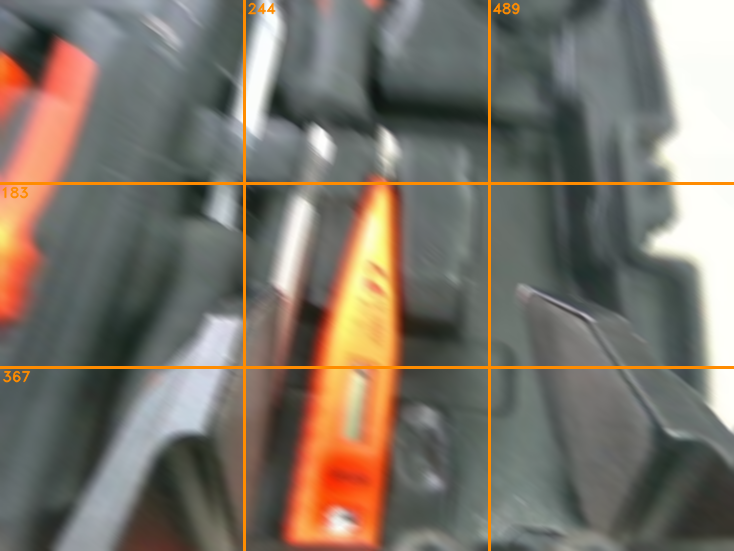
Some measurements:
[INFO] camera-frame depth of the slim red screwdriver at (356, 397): 10.4 cm
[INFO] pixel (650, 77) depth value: 13.6 cm
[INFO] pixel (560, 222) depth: 14.1 cm
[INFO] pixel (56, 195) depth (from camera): 11.9 cm
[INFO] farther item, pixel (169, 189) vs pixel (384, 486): pixel (169, 189)
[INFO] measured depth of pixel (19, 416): 9.9 cm
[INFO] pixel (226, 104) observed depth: 14.5 cm
